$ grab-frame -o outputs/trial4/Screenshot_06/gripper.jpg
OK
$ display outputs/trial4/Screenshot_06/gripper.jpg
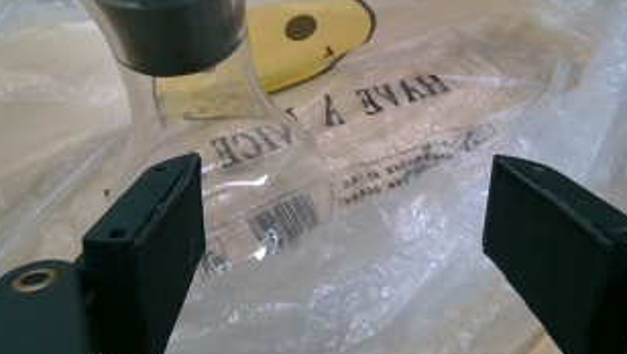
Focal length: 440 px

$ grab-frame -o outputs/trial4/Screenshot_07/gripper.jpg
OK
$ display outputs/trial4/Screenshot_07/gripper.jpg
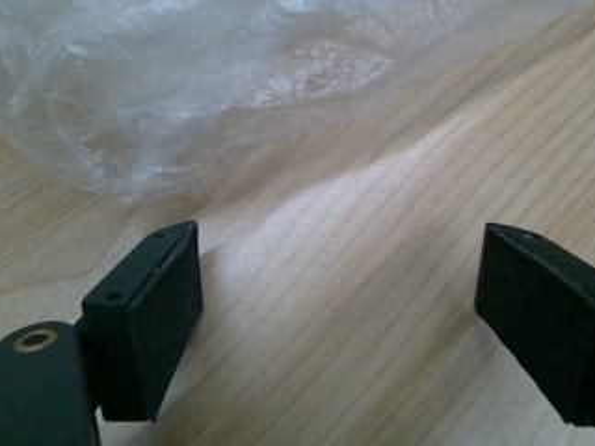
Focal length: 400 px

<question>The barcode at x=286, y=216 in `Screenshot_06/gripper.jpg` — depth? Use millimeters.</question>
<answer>207</answer>
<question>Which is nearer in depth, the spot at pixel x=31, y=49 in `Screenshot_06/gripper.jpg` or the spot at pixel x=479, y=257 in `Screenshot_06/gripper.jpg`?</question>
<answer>spot at pixel x=479, y=257 in `Screenshot_06/gripper.jpg`</answer>
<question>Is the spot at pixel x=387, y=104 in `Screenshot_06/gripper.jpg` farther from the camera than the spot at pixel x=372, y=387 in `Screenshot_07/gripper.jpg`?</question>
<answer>Yes.</answer>
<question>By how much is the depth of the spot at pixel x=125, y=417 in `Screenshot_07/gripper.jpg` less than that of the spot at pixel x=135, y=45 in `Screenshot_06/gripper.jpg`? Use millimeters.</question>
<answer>35</answer>
